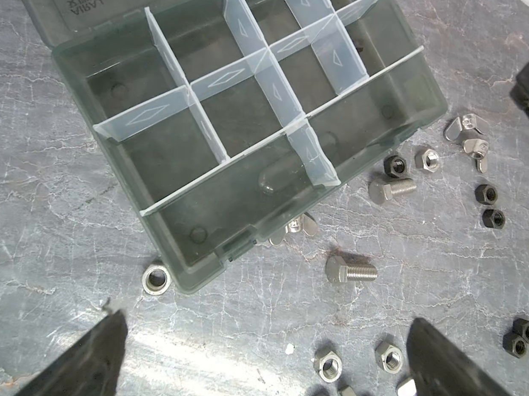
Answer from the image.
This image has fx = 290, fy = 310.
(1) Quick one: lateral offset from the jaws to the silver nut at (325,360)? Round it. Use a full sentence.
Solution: Taken left-right from the claw, the silver nut at (325,360) is located 6 cm to the right.
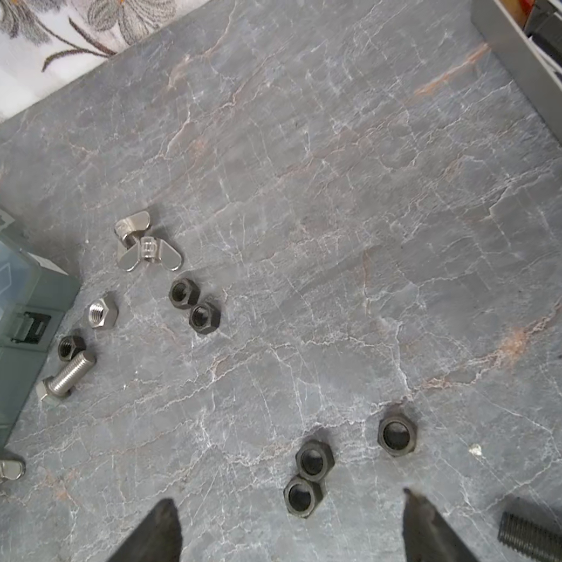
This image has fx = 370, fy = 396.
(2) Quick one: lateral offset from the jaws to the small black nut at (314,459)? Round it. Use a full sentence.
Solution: Taken left-right from the claw, the small black nut at (314,459) is located 2 cm to the right.
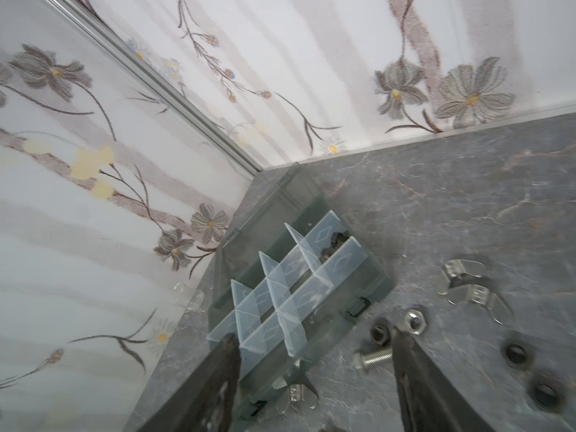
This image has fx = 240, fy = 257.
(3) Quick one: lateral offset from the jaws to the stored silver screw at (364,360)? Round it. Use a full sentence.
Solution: Taken left-right from the claw, the stored silver screw at (364,360) is located 6 cm to the right.
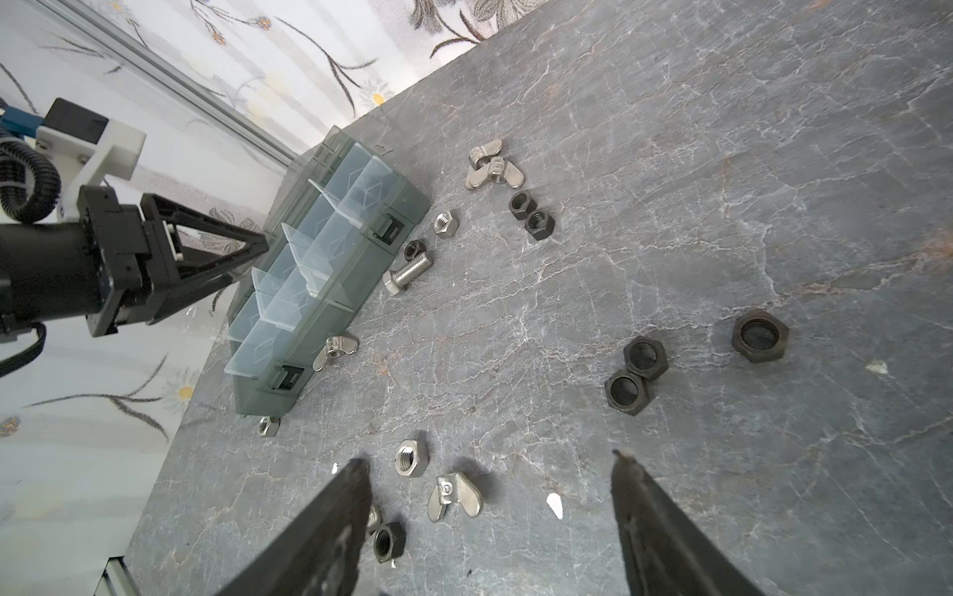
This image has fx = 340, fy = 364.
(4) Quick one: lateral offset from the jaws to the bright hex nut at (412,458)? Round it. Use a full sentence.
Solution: Taken left-right from the claw, the bright hex nut at (412,458) is located 6 cm to the left.
